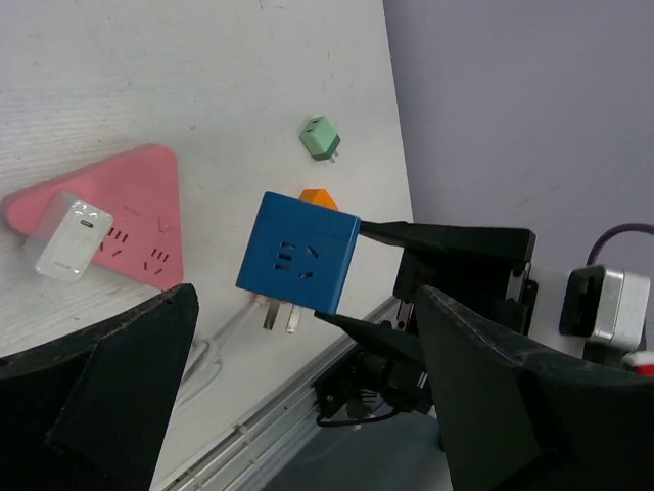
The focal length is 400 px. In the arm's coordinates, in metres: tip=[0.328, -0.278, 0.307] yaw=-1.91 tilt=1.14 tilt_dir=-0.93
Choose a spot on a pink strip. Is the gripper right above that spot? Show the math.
Pink strip: pixel (133, 220)
Going straight down, the gripper lands at: (93, 267)
Error right in the image ~ 0.049 m
Error up in the image ~ 0.036 m
Image right, in the arm's axes = (cos(yaw), sin(yaw)) = (cos(-1.91), sin(-1.91)) = (-0.333, -0.943)
Image up, in the arm's axes = (-sin(yaw), cos(yaw)) = (0.943, -0.333)
Move = error right * image right + error up * image up = 0.049 * (-0.333, -0.943) + 0.036 * (0.943, -0.333) = (0.018, -0.058) m
Goal = tip + move = (0.328, -0.278) + (0.018, -0.058) = (0.346, -0.336) m
Length of the move = sqrt(0.018**2 + (-0.058)**2) = 0.061 m
Lined up (within 0.02 m)? 0.061 >= 0.02, so no
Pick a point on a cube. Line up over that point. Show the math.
Cube: pixel (298, 254)
Going straight down, the gripper lands at: (93, 267)
Error right in the image ~ 0.056 m
Error up in the image ~ 0.012 m
Image right, in the arm's axes = (cos(yaw), sin(yaw)) = (cos(-1.91), sin(-1.91)) = (-0.333, -0.943)
Image up, in the arm's axes = (-sin(yaw), cos(yaw)) = (0.943, -0.333)
Move = error right * image right + error up * image up = 0.056 * (-0.333, -0.943) + 0.012 * (0.943, -0.333) = (-0.007, -0.057) m
Goal = tip + move = (0.328, -0.278) + (-0.007, -0.057) = (0.321, -0.335) m
Length of the move = sqrt((-0.007)**2 + (-0.057)**2) = 0.057 m
Lined up to begin with (within 0.02 m)? 0.057 >= 0.02, so no
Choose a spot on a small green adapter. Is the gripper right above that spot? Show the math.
Small green adapter: pixel (320, 138)
Going straight down, the gripper lands at: (93, 267)
Error right in the image ~ 0.297 m
Error up in the image ~ 0.151 m
Image right, in the arm's axes = (cos(yaw), sin(yaw)) = (cos(-1.91), sin(-1.91)) = (-0.333, -0.943)
Image up, in the arm's axes = (-sin(yaw), cos(yaw)) = (0.943, -0.333)
Move = error right * image right + error up * image up = 0.297 * (-0.333, -0.943) + 0.151 * (0.943, -0.333) = (0.043, -0.330) m
Goal = tip + move = (0.328, -0.278) + (0.043, -0.330) = (0.371, -0.608) m
Length of the move = sqrt(0.043**2 + (-0.330)**2) = 0.333 m
Lined up (within 0.02 m)? 0.333 >= 0.02, so no
